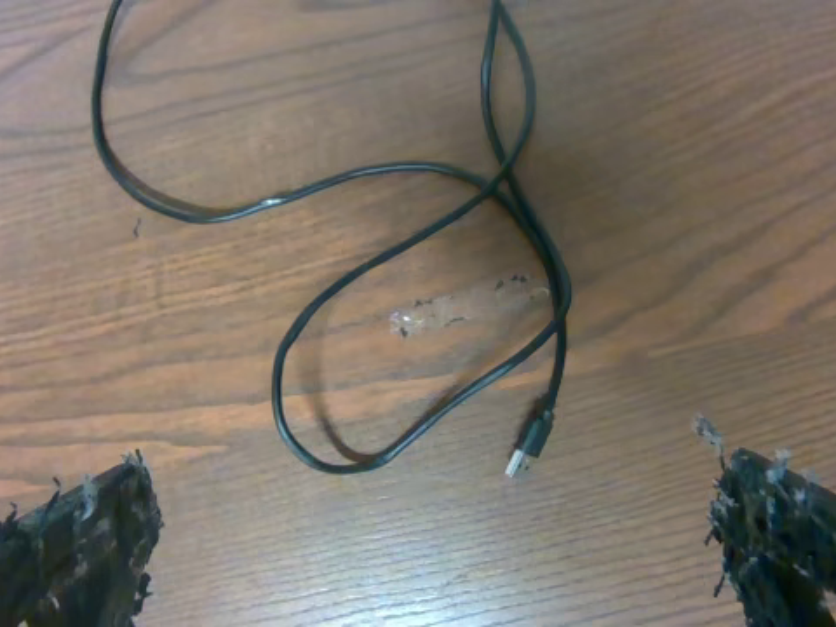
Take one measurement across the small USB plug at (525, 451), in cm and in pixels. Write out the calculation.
Real span ~ 3.5 cm
Edges: (513, 476), (547, 409)
Span in the image = sqrt((547 - 513)**2 + (476 - 409)**2) = 75 px
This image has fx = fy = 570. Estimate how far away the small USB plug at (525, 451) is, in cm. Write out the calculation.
Depth = focal length * real span / span in the image = 570 * 3.5 / 75 = 26.6 cm
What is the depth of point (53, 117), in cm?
35.6
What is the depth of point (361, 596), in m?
0.266
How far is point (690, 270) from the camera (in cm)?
27.6
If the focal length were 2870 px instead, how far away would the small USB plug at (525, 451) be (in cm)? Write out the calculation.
Depth = focal length * real span / span in the image = 2870 * 3.5 / 75 = 133.9 cm
